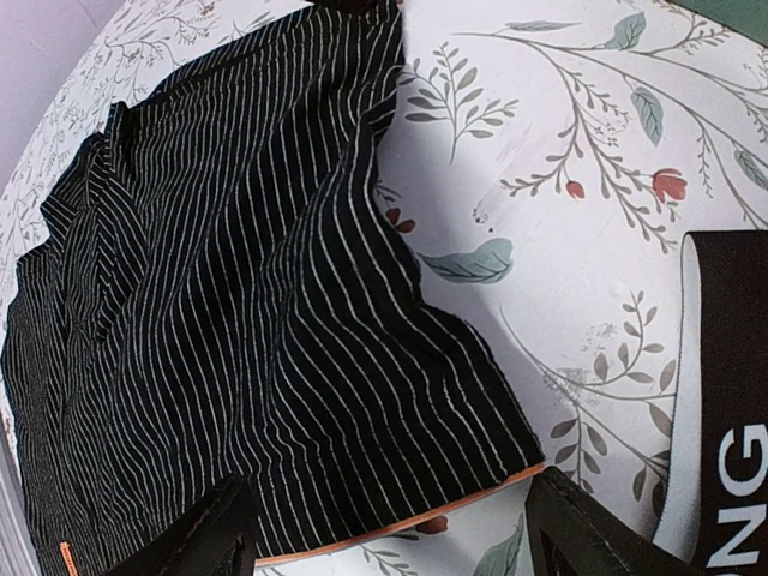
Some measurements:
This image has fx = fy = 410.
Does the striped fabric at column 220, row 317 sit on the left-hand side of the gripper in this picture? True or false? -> true
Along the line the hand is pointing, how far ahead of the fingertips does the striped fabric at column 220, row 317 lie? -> ~2.4 in
